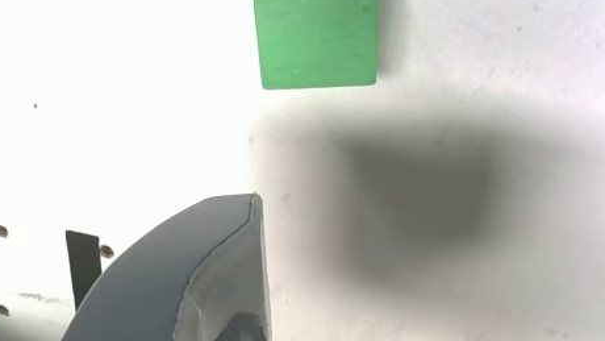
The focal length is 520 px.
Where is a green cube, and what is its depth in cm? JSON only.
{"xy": [318, 19], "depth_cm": 16.7}
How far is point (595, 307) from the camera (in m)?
0.258
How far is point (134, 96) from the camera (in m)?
0.235
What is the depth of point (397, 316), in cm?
28.3
